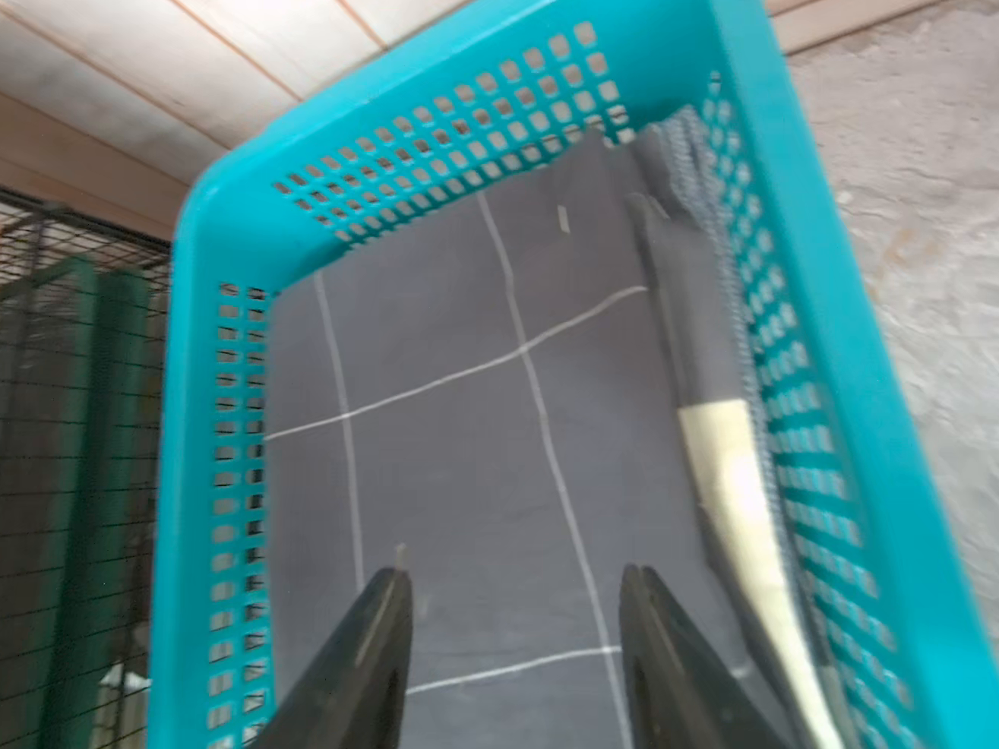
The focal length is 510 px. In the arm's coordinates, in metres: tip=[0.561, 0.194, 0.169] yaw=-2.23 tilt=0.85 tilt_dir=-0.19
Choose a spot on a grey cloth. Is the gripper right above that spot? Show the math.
Grey cloth: at (485, 437)
Going straight down, the gripper lands at: (643, 541)
Gap right in the picture ≈ -0.059 m
Gap up in the picture ≈ 0.030 m
Picture right, in the arm's axes = (cos(yaw), sin(yaw)) = (cos(-2.23), sin(-2.23)) = (-0.612, -0.790)
Picture up, in the arm's axes = (-sin(yaw), cos(yaw)) = (0.790, -0.612)
Move = gap right · picture right + gap up · picture up = -0.059 · (-0.612, -0.790) + 0.030 · (0.790, -0.612) = (0.060, 0.028) m
New position = tip + move = (0.561, 0.194) + (0.060, 0.028) = (0.621, 0.222) m
Length of the move = √(0.060² + 0.028²) = 0.066 m
Lined up (within 0.02 m)? 0.066 ≥ 0.02, so no
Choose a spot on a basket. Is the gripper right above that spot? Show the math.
Basket: at (627, 33)
Going straight down, the gripper lands at: (643, 541)
Gap right in the picture ≈ 0.009 m (measured parallel to the ground, though from here the point appears left of the landing spot)
Gap up in the picture ≈ 0.155 m
Picture right, in the arm's axes = (cos(yaw), sin(yaw)) = (cos(-2.23), sin(-2.23)) = (-0.612, -0.790)
Picture up, in the arm's axes = (-sin(yaw), cos(yaw)) = (0.790, -0.612)
Move = gap right · picture right + gap up · picture up = 0.009 · (-0.612, -0.790) + 0.155 · (0.790, -0.612) = (0.117, -0.102) m
New position = tip + move = (0.561, 0.194) + (0.117, -0.102) = (0.678, 0.092) m
Length of the move = √(0.117² + (-0.102)²) = 0.155 m
Lined up (within 0.02 m)? 0.155 ≥ 0.02, so no
